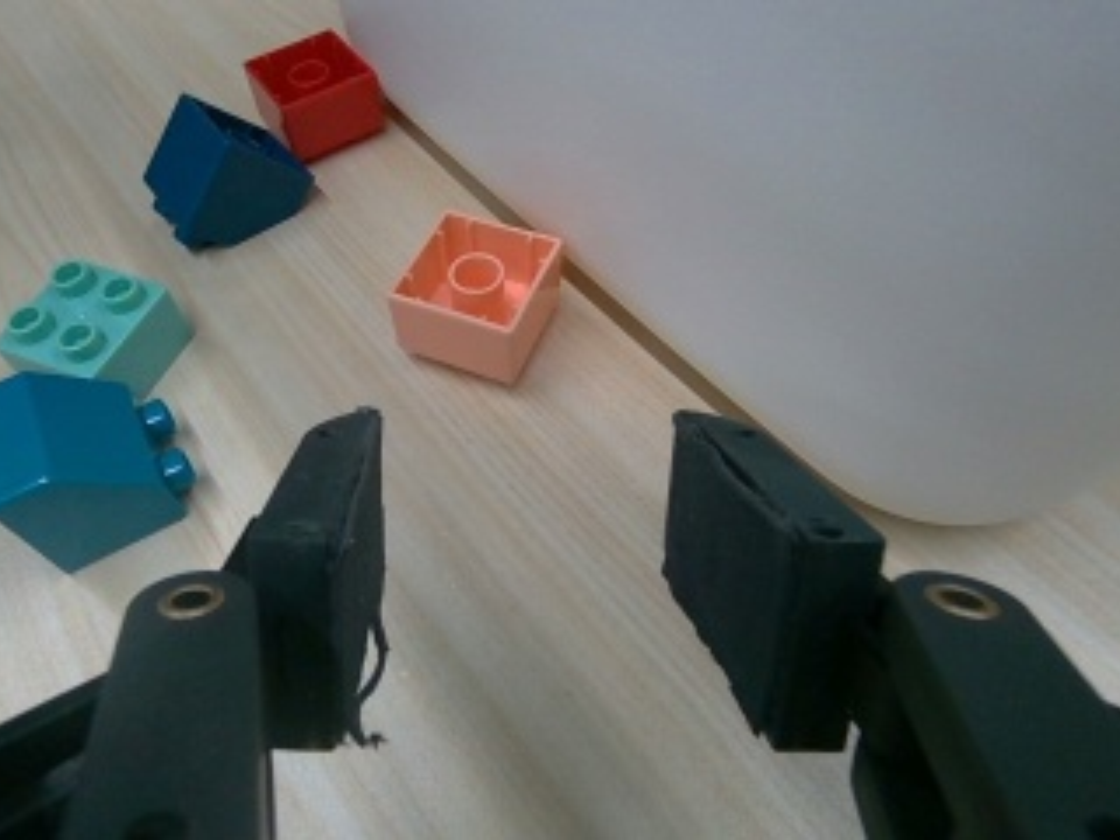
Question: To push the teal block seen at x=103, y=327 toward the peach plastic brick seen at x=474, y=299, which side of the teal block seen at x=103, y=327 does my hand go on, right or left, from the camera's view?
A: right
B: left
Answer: B: left

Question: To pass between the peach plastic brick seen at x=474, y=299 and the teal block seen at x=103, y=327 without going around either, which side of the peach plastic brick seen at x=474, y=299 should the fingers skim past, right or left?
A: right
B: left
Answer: B: left

